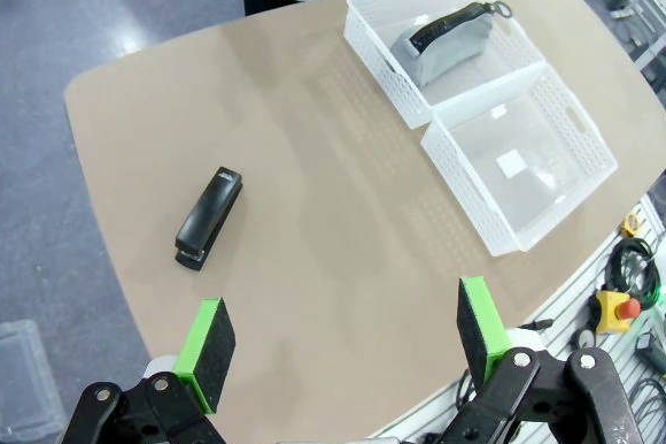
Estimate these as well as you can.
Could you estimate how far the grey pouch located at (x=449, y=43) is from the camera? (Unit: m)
0.60
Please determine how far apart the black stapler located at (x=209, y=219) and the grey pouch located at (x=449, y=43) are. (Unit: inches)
18
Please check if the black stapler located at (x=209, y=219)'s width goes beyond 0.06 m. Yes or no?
No
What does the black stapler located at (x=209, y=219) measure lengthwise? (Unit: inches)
5
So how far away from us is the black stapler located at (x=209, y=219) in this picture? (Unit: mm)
436
